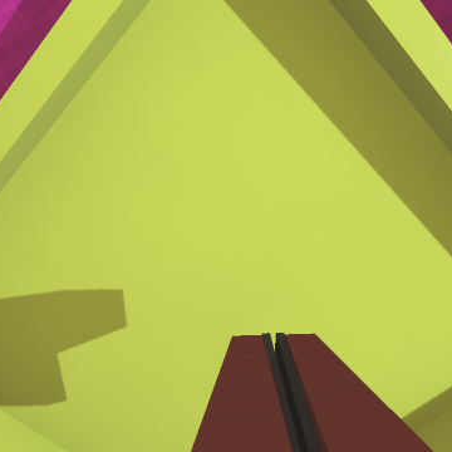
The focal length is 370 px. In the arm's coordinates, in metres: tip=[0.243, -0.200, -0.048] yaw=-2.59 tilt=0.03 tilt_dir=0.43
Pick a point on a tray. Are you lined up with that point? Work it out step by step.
Tray: pixel (227, 226)
Going straight down, the gripper lands at: (254, 272)
Error right in the picture ≈ -0.009 m
Error up in the picture ≈ 0.015 m
Picture right, in the arm's axes = (cos(yaw), sin(yaw)) = (cos(-2.59), sin(-2.59)) = (-0.852, -0.524)
Picture up, in the arm's axes = (-sin(yaw), cos(yaw)) = (0.524, -0.852)
Move = error right × picture right + error up × picture up = -0.009 × (-0.852, -0.524) + 0.015 × (0.524, -0.852) = (0.016, -0.008) m
Target = tip + move = (0.243, -0.200) + (0.016, -0.008) = (0.259, -0.208) m
Length of the move = √(0.016² + (-0.008)²) = 0.018 m
Lined up (within 0.02 m)? 0.018 < 0.02, so yes
